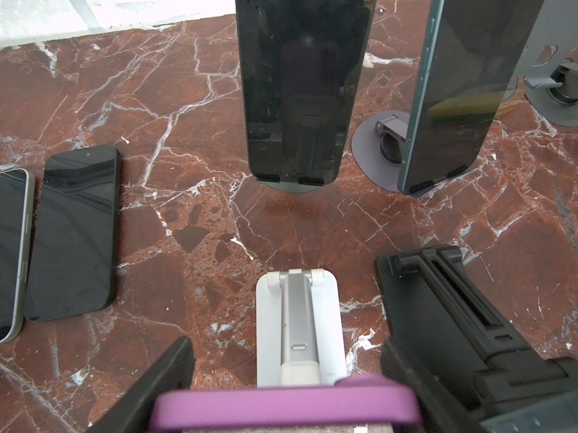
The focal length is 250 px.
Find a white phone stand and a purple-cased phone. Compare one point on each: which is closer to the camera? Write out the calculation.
White phone stand: pixel (297, 315), depth ~ 16.0 cm
Purple-cased phone: pixel (279, 406), depth ~ 6.0 cm
Comparison: 6.0 < 16.0
Closer: purple-cased phone
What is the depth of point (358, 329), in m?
0.200
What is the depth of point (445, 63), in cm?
13.5
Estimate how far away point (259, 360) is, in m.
0.188
